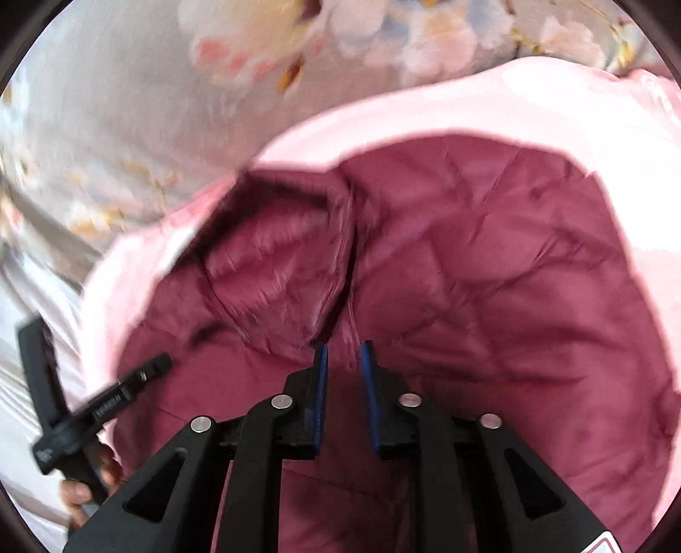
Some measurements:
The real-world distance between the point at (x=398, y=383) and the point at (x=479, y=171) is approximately 5.0 in.
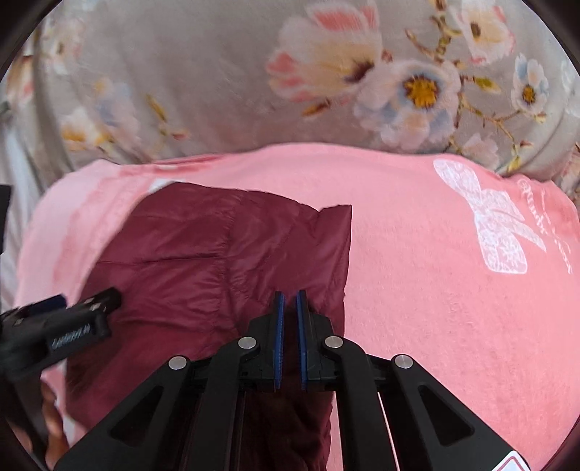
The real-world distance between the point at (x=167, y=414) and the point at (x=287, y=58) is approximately 14.6 in.
